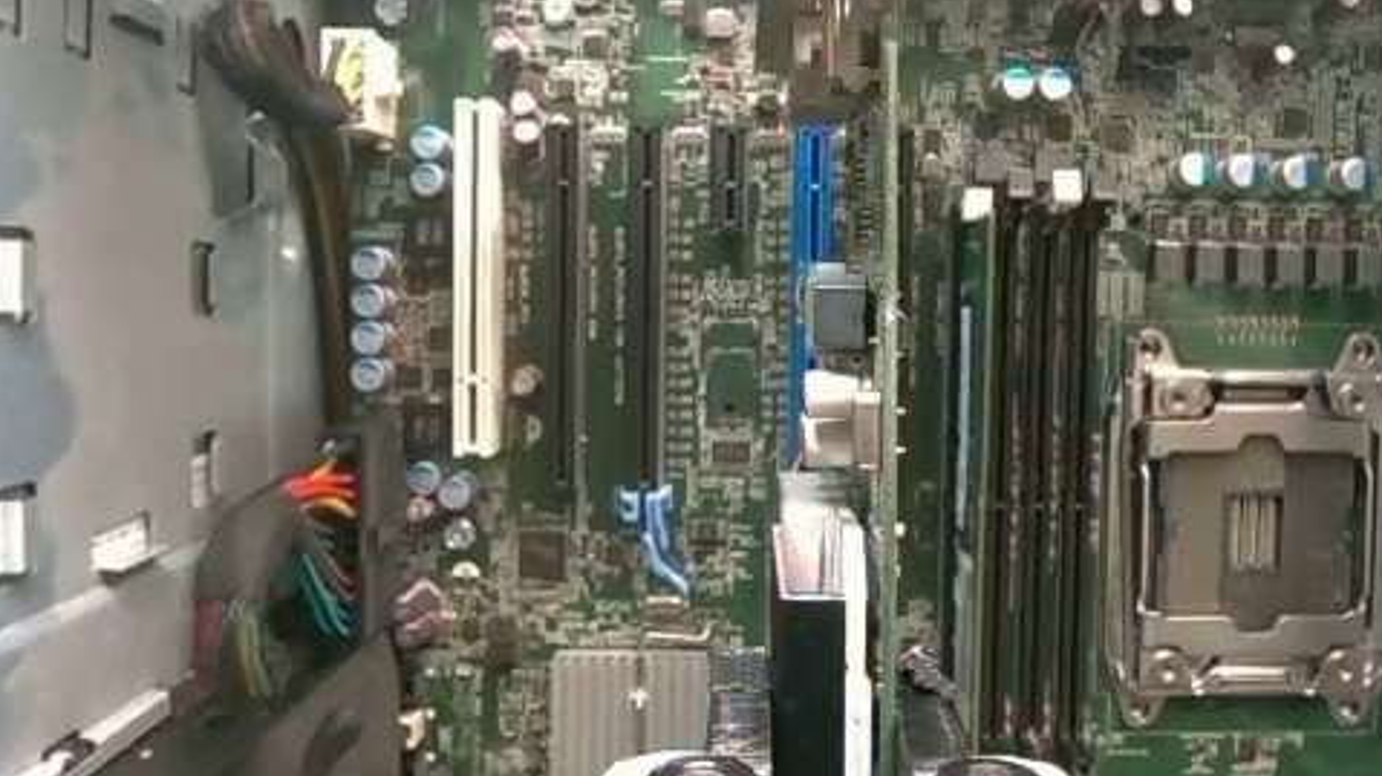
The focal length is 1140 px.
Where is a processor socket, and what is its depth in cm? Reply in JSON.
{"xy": [1253, 480], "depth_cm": 29.0}
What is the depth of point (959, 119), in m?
0.287
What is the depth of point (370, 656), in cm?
25.1
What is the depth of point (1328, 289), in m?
0.291
